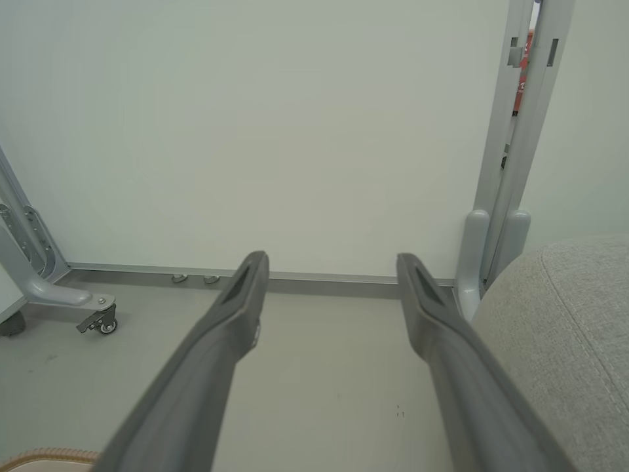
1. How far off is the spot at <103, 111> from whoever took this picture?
558mm or so.
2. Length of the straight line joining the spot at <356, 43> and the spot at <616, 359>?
approx 451mm
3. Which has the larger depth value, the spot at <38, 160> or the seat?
I think the spot at <38, 160>.
